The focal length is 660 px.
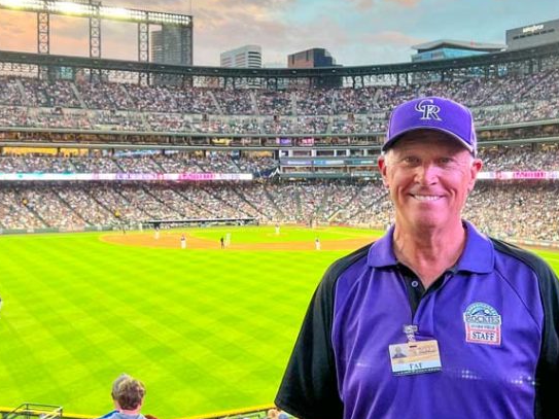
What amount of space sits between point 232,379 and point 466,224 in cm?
1871

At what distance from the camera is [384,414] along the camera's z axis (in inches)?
101

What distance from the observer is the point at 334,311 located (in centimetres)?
286

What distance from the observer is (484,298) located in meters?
2.72

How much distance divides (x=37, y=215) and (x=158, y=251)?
25.8m

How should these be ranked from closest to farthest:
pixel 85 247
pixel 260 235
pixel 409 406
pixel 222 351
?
pixel 409 406
pixel 222 351
pixel 85 247
pixel 260 235

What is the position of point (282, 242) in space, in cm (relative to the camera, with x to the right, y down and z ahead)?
(20, 288, 5807)

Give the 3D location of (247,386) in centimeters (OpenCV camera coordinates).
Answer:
(-100, 540, 2024)

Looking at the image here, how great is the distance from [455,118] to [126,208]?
7723 centimetres

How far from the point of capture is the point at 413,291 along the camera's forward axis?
279 cm

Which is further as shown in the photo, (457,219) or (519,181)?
(519,181)

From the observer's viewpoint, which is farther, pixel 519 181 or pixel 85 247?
pixel 519 181

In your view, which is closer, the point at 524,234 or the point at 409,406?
the point at 409,406

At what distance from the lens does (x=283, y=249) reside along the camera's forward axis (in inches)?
2067

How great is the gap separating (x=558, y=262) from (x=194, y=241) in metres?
29.9

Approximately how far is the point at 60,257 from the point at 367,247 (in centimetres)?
4712

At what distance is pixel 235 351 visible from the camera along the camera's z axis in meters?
23.8

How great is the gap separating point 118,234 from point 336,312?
6657cm

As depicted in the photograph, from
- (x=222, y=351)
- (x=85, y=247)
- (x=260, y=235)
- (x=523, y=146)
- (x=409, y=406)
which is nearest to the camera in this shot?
(x=409, y=406)

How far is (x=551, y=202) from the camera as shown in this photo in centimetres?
6712

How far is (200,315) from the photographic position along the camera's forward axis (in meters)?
29.2

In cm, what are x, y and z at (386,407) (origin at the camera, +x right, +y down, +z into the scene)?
(40, 75, 256)

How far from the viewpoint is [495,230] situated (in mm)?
65162
